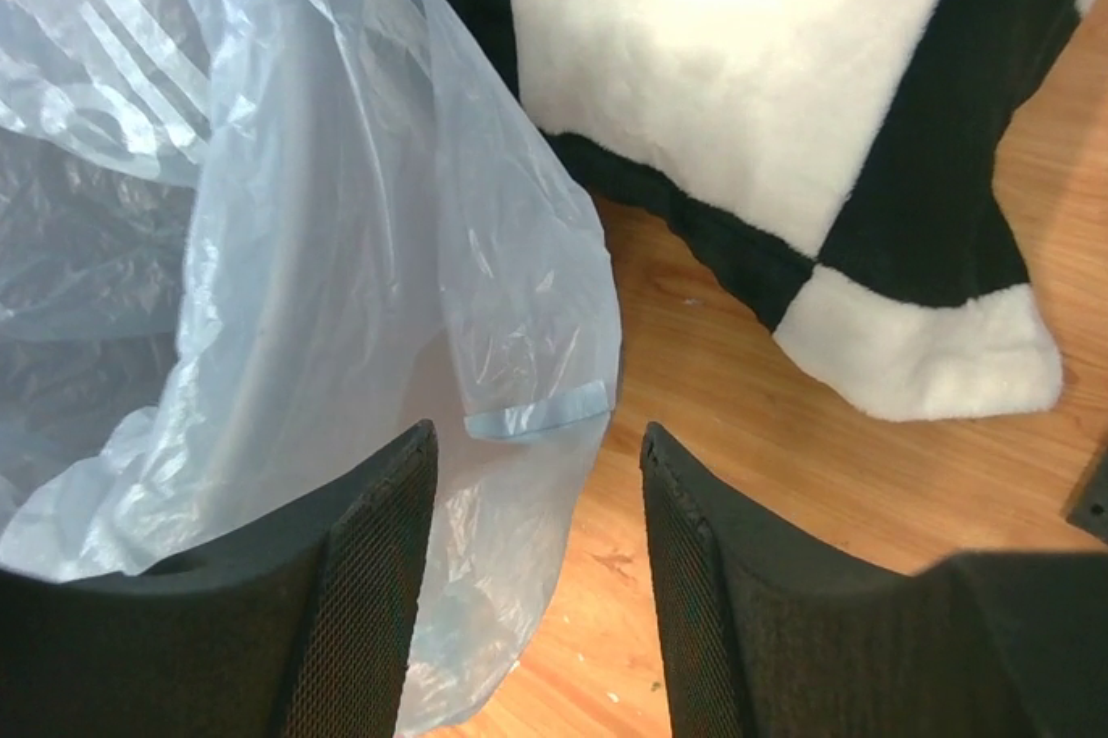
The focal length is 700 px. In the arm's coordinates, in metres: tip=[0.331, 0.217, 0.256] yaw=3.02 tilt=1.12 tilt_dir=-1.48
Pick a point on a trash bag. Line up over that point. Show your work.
Trash bag: pixel (246, 244)
Where the gripper would land: (739, 471)
Gap right in the picture ≈ -0.050 m
Gap up in the picture ≈ 0.038 m
Picture right, in the arm's axes = (cos(yaw), sin(yaw)) = (cos(3.02), sin(3.02)) = (-0.993, 0.121)
Picture up, in the arm's axes = (-sin(yaw), cos(yaw)) = (-0.121, -0.993)
Move = gap right * picture right + gap up * picture up = -0.050 * (-0.993, 0.121) + 0.038 * (-0.121, -0.993) = (0.045, -0.044) m
New position = tip + move = (0.331, 0.217) + (0.045, -0.044) = (0.376, 0.173) m
Length of the move = sqrt(0.045^2 + (-0.044)^2) = 0.063 m
Already lined up (within 0.02 m)? 0.063 >= 0.02, so no
